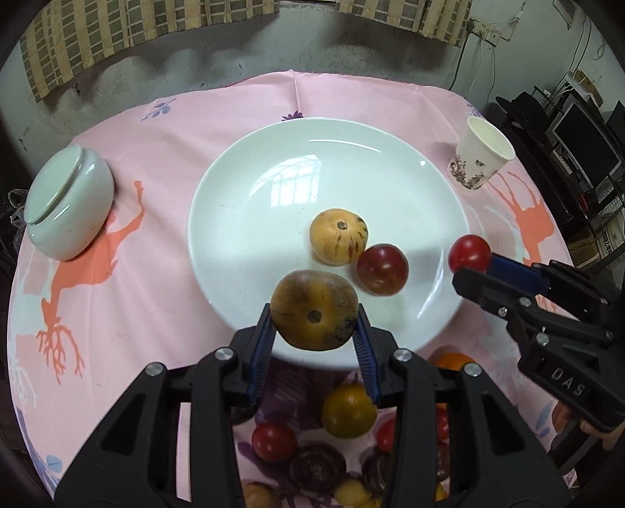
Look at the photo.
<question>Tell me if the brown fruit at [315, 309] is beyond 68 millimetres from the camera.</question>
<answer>yes</answer>
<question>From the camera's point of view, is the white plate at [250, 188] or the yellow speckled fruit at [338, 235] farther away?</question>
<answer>the white plate</answer>
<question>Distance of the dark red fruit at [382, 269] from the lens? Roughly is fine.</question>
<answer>164 millimetres</answer>
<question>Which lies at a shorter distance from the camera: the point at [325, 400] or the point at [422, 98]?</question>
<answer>the point at [325, 400]</answer>
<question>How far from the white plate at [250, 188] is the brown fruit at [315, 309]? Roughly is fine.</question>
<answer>162 millimetres</answer>
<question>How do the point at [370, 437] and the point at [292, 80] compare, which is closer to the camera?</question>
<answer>the point at [370, 437]</answer>
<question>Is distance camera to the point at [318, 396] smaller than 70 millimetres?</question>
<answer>no</answer>
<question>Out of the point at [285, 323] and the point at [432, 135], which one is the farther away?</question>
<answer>the point at [432, 135]</answer>
